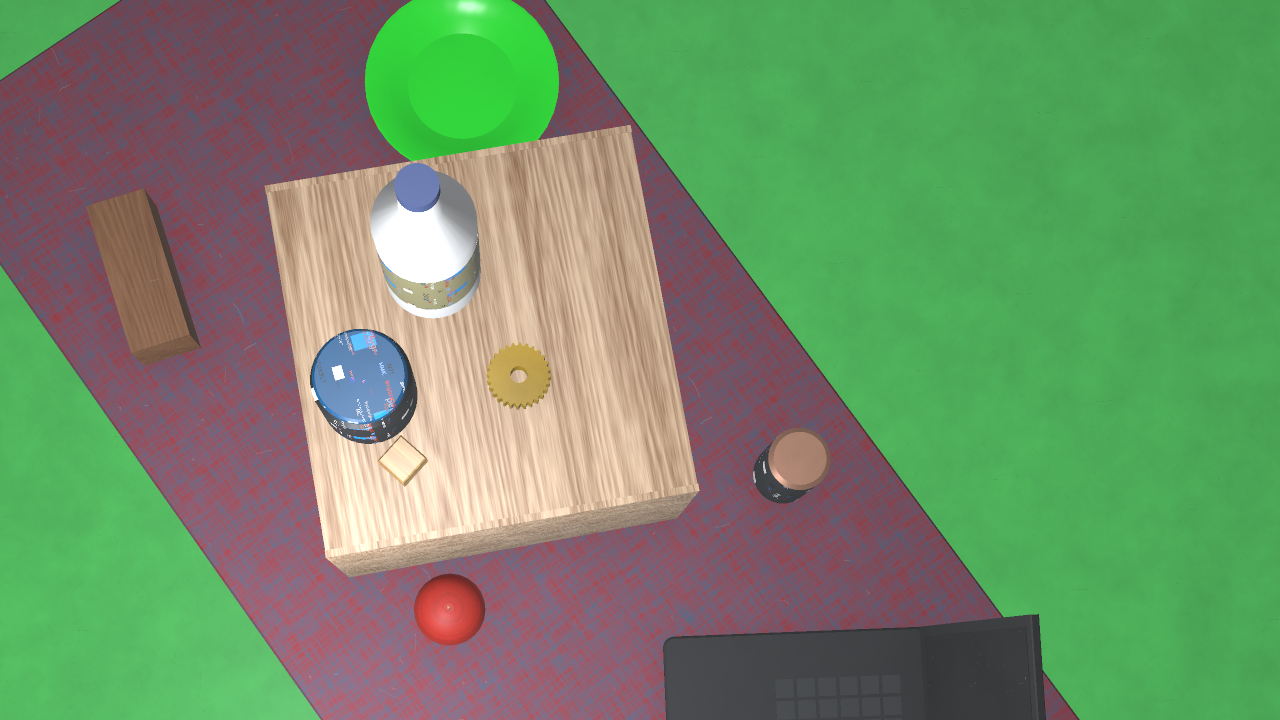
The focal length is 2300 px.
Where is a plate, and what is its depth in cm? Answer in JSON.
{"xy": [460, 77], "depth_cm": 211.2}
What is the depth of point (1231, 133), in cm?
289.6
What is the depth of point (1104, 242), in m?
2.866
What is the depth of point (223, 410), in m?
2.058
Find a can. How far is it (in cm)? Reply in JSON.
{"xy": [791, 465], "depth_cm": 194.2}
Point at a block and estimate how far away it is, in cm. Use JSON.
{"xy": [402, 460], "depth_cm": 177.6}
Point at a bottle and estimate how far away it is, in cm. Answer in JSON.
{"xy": [427, 241], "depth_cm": 160.4}
